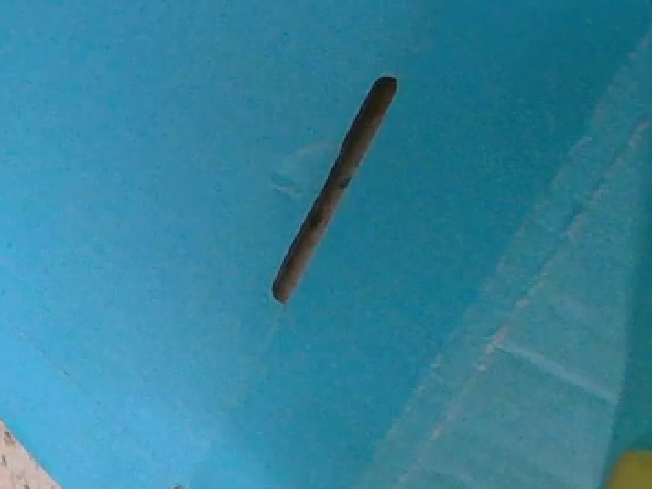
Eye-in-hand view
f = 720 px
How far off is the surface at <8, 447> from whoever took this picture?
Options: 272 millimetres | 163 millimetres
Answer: 163 millimetres
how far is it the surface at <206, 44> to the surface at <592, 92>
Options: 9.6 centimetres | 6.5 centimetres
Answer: 6.5 centimetres
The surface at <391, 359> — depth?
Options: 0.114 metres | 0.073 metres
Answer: 0.114 metres
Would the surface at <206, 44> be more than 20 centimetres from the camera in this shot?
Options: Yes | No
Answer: No
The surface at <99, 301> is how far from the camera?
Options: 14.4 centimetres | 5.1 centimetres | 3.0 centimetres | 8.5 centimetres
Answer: 14.4 centimetres
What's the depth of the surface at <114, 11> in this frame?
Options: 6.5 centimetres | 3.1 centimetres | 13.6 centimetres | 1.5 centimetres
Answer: 13.6 centimetres
